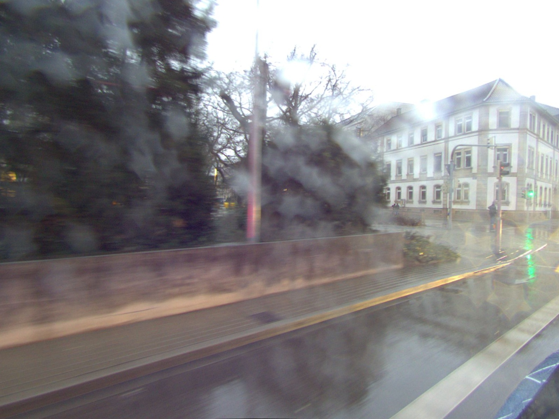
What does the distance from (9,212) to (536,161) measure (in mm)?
47684

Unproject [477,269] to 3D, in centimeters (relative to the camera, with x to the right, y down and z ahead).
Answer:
(481, 139, 878)

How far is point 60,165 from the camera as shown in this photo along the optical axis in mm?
4984

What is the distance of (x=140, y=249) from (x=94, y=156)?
5.31 feet

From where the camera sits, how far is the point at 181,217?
6.59 m

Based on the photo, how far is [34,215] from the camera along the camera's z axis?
5115mm

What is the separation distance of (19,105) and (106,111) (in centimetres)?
156

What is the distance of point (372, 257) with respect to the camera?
7338 mm

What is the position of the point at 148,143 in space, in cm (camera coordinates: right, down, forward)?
(-220, -107, 570)

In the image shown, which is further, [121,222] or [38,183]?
[121,222]

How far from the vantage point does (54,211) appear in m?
5.13

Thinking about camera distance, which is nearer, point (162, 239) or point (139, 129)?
point (139, 129)

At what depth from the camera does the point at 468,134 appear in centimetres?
4025

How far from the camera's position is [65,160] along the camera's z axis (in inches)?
207

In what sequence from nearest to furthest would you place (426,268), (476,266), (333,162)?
(333,162), (426,268), (476,266)

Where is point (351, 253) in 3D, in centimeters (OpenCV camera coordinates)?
(139, 82, 684)

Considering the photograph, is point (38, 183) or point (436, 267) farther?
point (436, 267)

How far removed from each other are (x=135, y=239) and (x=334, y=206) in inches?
175

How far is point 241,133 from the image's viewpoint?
21.7 metres

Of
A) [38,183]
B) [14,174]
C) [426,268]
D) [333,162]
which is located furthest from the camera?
[426,268]

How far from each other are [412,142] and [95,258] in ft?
165

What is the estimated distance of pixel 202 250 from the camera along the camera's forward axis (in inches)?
274

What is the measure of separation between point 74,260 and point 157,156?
6.85 feet
